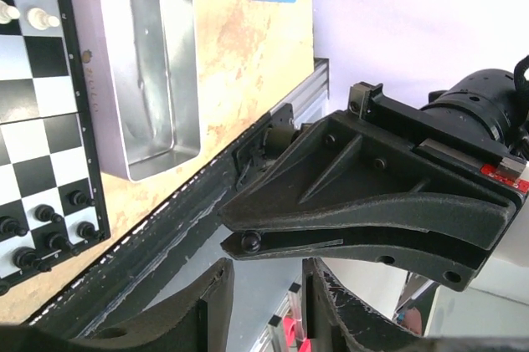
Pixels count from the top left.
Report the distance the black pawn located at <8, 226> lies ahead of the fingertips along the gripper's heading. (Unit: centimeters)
10.4 centimeters more.

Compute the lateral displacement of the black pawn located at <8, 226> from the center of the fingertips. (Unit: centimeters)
Approximately 22.7 centimeters left.

